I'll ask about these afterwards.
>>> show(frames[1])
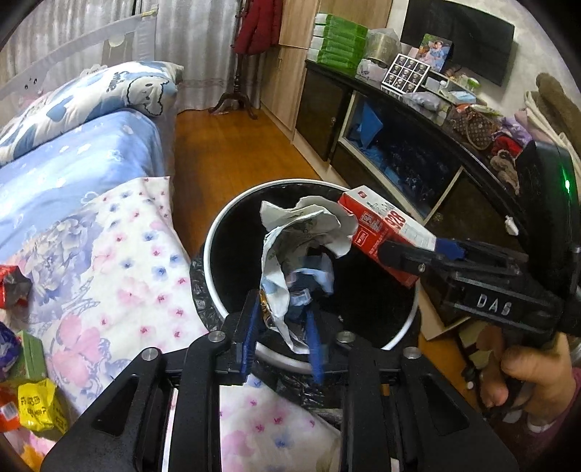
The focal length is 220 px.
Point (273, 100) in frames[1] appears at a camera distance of 164.3 cm.
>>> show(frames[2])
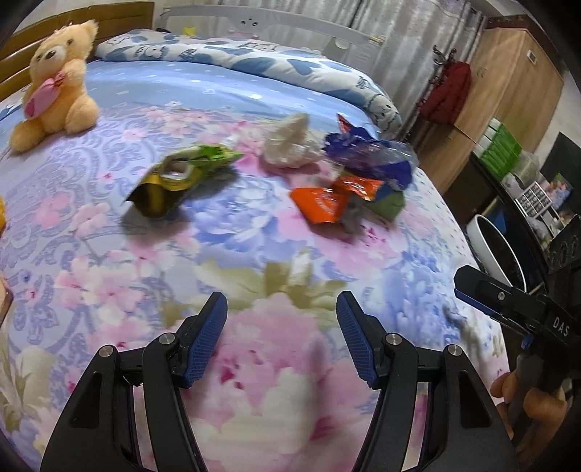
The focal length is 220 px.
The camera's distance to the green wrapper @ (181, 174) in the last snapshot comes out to 15.8 cm.
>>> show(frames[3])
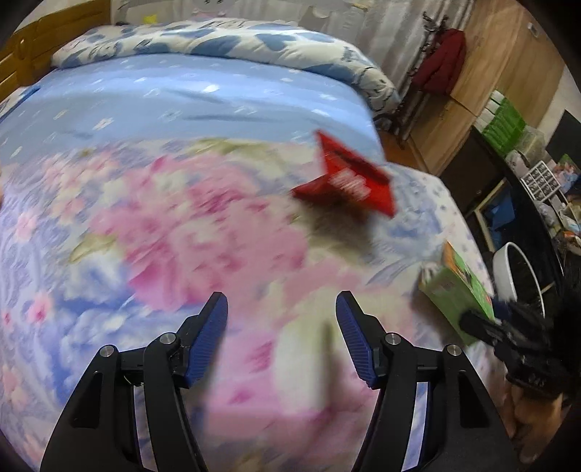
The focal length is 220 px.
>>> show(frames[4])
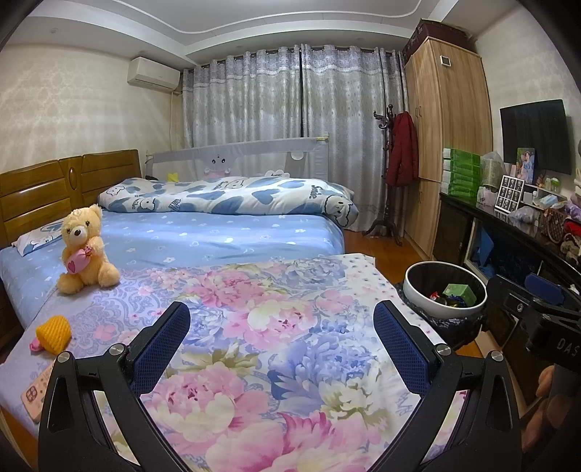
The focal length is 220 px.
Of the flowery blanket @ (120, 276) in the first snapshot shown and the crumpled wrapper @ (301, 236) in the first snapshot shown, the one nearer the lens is the crumpled wrapper.
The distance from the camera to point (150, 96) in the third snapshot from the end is 44.6 cm.
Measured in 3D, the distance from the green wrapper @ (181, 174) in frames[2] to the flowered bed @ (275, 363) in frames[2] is 15.1 cm.
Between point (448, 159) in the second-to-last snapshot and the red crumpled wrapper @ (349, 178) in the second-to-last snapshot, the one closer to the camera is the red crumpled wrapper @ (349, 178) in the second-to-last snapshot.
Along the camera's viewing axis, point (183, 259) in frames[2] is 15.3 cm out.
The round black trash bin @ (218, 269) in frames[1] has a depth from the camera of 18.0 cm.
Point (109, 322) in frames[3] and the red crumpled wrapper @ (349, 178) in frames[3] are 18.7 cm apart.
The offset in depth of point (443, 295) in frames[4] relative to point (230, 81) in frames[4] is -177.7 cm.
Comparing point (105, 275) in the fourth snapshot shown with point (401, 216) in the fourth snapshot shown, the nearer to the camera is point (105, 275) in the fourth snapshot shown.
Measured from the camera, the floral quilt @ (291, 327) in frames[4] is 34.4 cm away.
